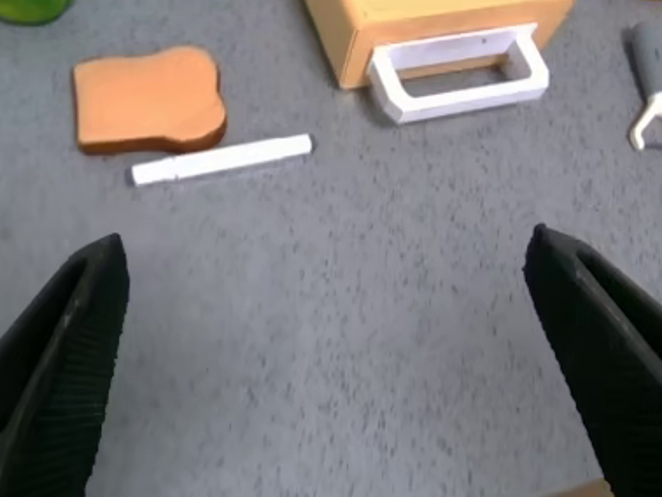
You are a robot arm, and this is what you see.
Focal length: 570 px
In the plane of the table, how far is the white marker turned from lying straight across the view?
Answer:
19 deg.
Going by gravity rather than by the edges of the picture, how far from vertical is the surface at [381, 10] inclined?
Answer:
78 deg.
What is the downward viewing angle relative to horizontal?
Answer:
63 deg.
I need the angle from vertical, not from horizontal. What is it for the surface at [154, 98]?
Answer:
89 deg.
